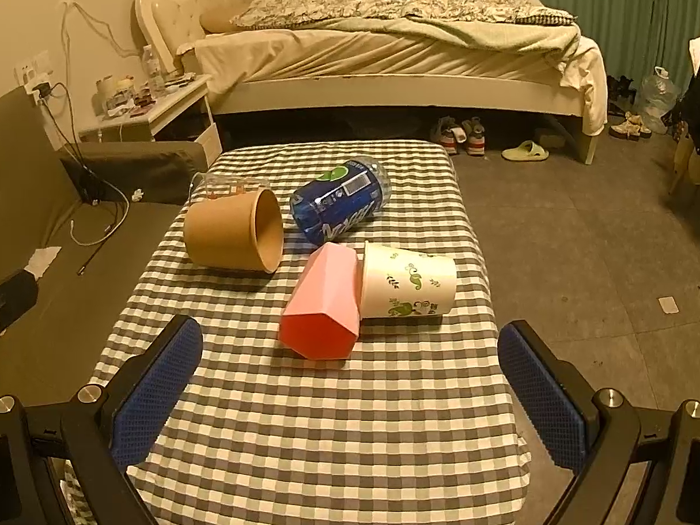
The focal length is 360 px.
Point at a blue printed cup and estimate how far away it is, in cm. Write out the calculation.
Location: (340, 198)
Endpoints: (325, 172), (356, 226)
Size in pixels = √((356 − 325)² + (226 − 172)²) = 62 px
Real size ≈ 7.0 cm
Distance = focal length × real size ÷ size in pixels = 360 × 7.0 ÷ 62 = 40.6 cm
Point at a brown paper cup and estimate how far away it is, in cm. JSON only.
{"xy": [234, 236], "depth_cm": 32.8}
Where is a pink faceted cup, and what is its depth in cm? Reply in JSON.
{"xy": [323, 306], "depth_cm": 26.3}
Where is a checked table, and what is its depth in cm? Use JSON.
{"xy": [340, 452], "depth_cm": 22.2}
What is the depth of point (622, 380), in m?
0.652
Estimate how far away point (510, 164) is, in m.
1.480
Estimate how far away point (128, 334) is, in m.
0.308
